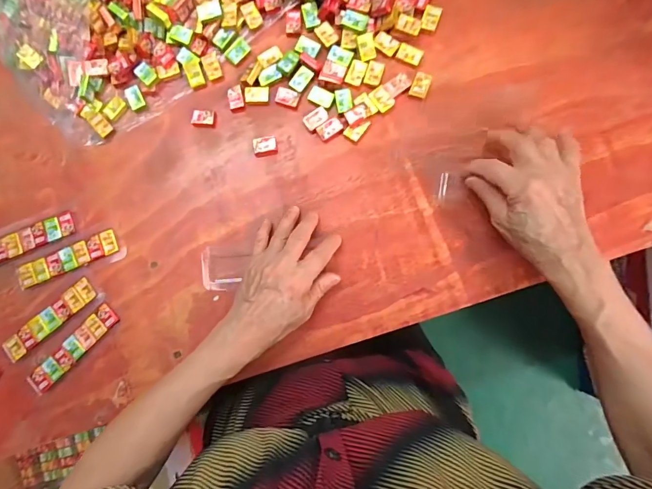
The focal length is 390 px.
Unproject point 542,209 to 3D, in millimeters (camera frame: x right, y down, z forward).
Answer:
(177, -29, 344)

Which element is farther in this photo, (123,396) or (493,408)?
(493,408)

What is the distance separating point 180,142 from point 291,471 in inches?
13.51

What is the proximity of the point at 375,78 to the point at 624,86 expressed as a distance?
0.244m

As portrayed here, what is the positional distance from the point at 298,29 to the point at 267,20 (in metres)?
0.039

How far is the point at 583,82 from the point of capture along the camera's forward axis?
0.422 meters

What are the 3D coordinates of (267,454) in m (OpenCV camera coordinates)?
(-0.047, 0.165, 0.301)

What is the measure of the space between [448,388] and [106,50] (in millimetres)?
559

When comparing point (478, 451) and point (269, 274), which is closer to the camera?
point (478, 451)

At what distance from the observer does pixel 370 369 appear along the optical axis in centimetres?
46.3

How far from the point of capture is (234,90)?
415 mm

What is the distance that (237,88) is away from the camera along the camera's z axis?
41.6 centimetres

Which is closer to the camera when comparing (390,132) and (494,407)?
(390,132)

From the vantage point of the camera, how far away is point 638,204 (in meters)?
0.413

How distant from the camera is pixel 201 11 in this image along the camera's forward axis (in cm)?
40.0

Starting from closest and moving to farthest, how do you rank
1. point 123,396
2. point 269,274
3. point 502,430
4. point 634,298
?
1. point 269,274
2. point 123,396
3. point 634,298
4. point 502,430

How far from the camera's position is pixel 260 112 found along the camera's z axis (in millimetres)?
420

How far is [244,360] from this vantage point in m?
0.354

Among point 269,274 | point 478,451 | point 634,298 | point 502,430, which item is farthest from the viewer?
point 502,430

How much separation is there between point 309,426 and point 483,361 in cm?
85.0

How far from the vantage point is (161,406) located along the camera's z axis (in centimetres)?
33.3

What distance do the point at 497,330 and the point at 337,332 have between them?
0.819 metres

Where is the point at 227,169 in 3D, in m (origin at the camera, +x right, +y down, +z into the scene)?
(-0.111, -0.083, 0.419)
